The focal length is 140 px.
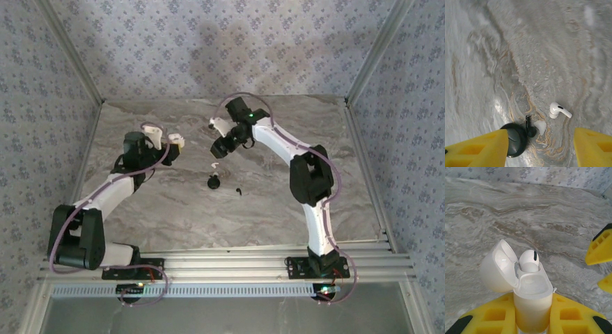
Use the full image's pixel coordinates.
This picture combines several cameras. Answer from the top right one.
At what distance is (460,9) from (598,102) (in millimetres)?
322

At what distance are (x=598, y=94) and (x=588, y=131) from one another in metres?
0.114

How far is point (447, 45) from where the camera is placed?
30.1 cm

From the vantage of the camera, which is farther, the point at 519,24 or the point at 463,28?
the point at 463,28

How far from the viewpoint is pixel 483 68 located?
25.6 centimetres

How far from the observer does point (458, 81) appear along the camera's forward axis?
0.277 m

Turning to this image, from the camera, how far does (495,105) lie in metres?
0.238

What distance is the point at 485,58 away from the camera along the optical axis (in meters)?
0.258

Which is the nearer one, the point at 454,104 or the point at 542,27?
the point at 542,27

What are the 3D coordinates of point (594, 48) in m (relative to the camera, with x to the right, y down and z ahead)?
(0.094, -0.050, 0.185)

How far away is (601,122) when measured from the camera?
0.172 meters

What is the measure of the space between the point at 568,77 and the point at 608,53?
0.063 metres

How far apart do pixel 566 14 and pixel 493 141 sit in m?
0.208

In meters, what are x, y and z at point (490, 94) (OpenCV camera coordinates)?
(-0.065, 0.019, 0.244)

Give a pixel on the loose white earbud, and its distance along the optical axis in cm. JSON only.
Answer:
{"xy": [558, 110], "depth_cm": 18.1}

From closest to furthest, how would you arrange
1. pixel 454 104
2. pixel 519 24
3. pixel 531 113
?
pixel 531 113 < pixel 519 24 < pixel 454 104

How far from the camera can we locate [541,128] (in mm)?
202

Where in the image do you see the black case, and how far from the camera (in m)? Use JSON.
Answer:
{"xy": [515, 139], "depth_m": 0.196}

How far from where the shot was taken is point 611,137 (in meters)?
0.070
